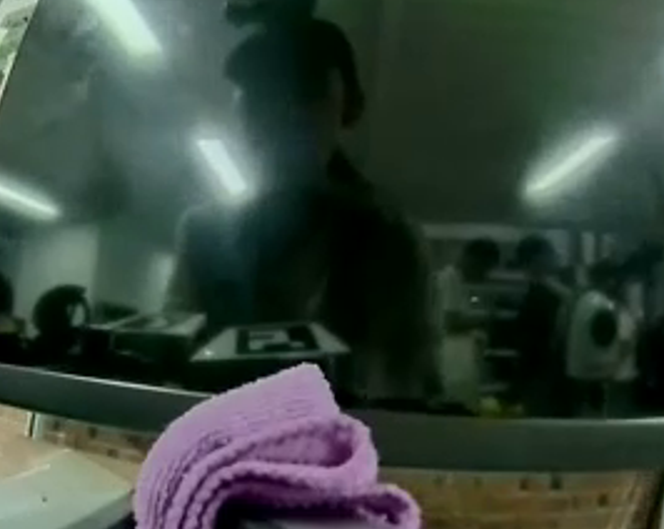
Prompt: Find the depth of pixel [275, 505].
1) 7.9 cm
2) 4.7 cm
3) 13.3 cm
4) 22.4 cm
Response: 1

Prompt: I'd like to know the distance between the folded purple microfibre cloth at [228, 482] and pixel [275, 505].
Response: 1.3 cm

Prompt: Between pixel [220, 462] and pixel [303, 495], what's the distance?
Response: 2.1 cm

Prompt: please estimate depth for pixel [220, 462]
1) 4.9 cm
2) 19.1 cm
3) 12.1 cm
4) 7.7 cm
Response: 4

Prompt: Distance of the folded purple microfibre cloth at [228, 482] from the lens?
1) 13.3 cm
2) 4.3 cm
3) 7.6 cm
Response: 3

Prompt: please estimate depth for pixel [330, 507]
1) 8.1 cm
2) 12.1 cm
Response: 1

Prompt: From the camera, how far is pixel [333, 525]?
1) 7.7 cm
2) 3.3 cm
3) 11.6 cm
4) 5.0 cm
Response: 1

